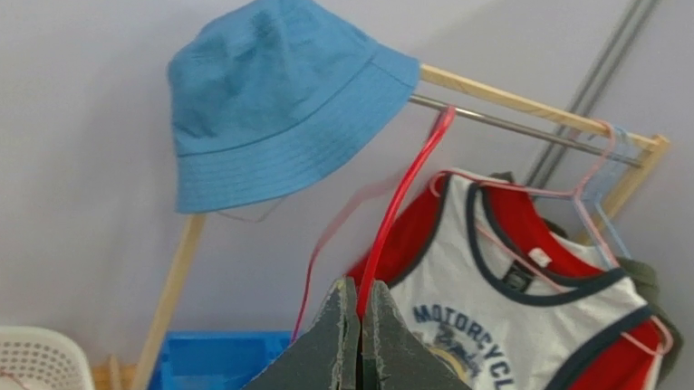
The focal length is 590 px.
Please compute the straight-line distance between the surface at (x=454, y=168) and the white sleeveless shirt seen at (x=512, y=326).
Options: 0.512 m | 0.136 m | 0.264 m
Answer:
0.264 m
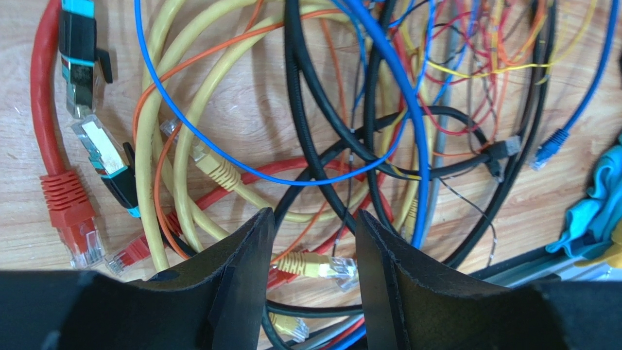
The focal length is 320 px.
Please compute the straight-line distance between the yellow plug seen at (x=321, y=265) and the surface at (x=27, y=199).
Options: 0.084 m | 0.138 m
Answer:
0.138 m
